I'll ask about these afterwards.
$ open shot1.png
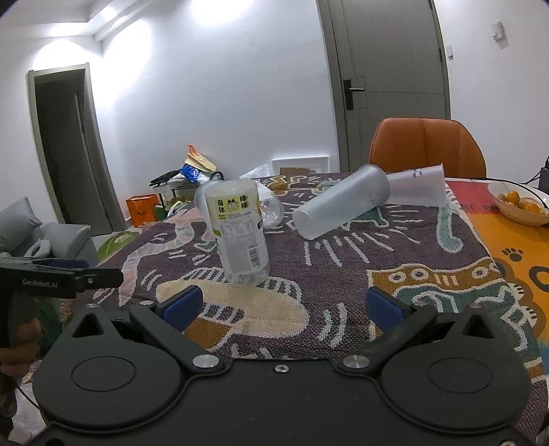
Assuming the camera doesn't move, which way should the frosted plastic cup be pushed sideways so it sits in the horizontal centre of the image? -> left
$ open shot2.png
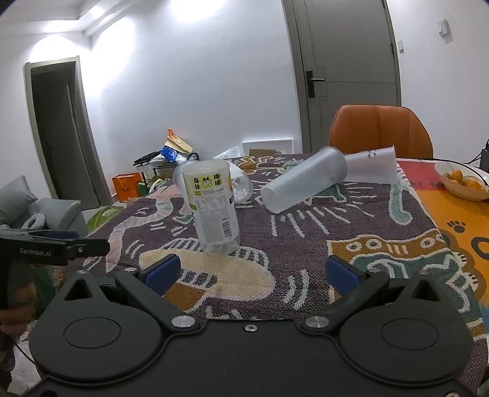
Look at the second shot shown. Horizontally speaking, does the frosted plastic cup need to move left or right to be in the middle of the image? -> left
